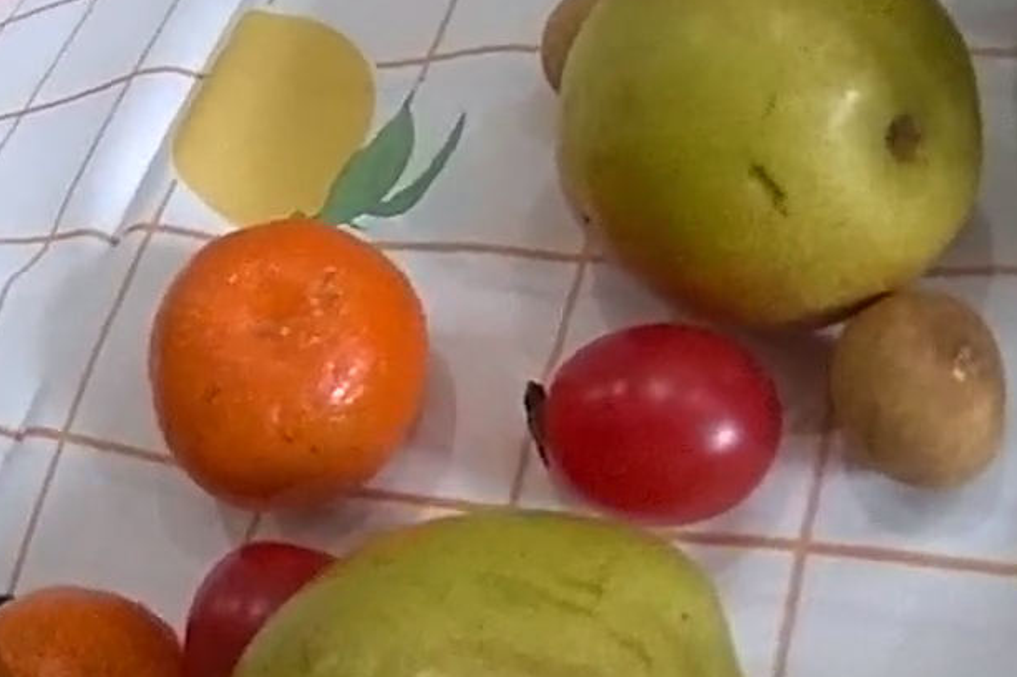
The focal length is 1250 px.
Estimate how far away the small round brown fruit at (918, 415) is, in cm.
17.0
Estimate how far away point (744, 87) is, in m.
0.155
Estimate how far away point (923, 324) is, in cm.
16.1
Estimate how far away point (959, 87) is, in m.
0.160
